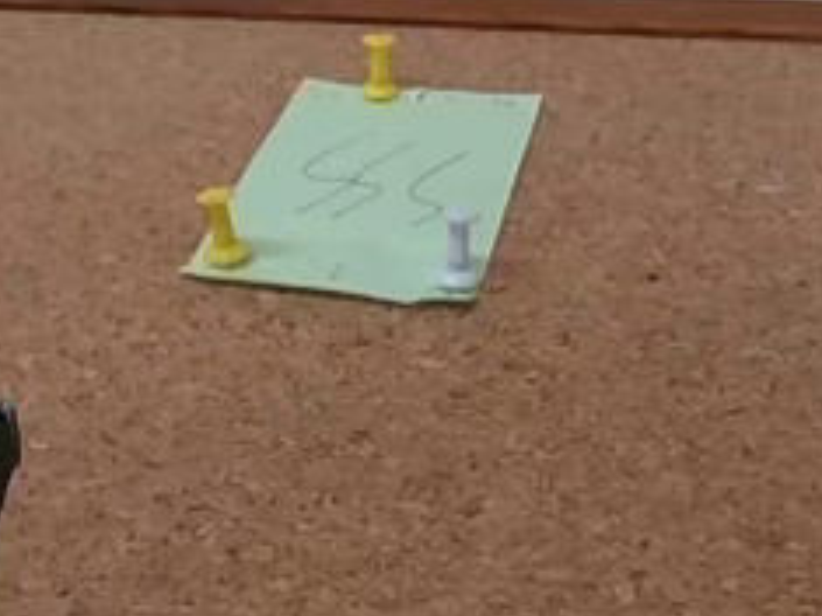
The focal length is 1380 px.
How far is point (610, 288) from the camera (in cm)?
22.1
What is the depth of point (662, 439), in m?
0.190
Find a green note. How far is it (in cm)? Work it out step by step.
Location: (351, 187)
Endpoints: (247, 173), (508, 204)
Span in the image = √((508 - 247)² + (204 - 173)²) = 263 px
Real span ≈ 4.9 cm
Depth = focal length × real span / span in the image = 1380 × 4.9 / 263 = 25.7 cm
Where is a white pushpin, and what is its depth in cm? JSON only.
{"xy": [459, 274], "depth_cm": 22.3}
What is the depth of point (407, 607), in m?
0.168
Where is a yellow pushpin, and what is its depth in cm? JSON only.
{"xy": [229, 250], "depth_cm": 23.1}
